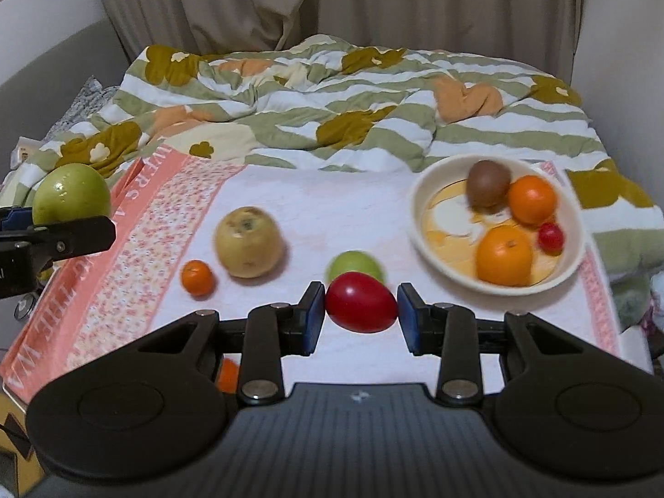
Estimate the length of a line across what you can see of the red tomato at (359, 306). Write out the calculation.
True span ~ 2.4 cm
Edge pixels: (350, 330), (372, 277)
Apparent span = sqrt((372 - 350)**2 + (330 - 277)**2) = 57 px
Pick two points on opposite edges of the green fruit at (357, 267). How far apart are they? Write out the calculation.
True span ~ 4.6 cm
Edge pixels: (328, 267), (381, 267)
Apparent span = 381 - 328 = 53 px
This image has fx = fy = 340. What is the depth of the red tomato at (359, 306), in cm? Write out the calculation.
Depth = focal length * true span / apparent span = 340 * 2.4 / 57 = 14.3 cm
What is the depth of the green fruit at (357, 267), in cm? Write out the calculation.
Depth = focal length * true span / apparent span = 340 * 4.6 / 53 = 29.5 cm
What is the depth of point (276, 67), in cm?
109.1
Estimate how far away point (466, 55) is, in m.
1.180
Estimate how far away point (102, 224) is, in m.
0.139
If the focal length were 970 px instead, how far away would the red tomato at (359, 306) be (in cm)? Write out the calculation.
Depth = focal length * true span / apparent span = 970 * 2.4 / 57 = 40.8 cm
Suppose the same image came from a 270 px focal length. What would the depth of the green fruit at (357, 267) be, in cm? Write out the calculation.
Depth = focal length * true span / apparent span = 270 * 4.6 / 53 = 23.4 cm
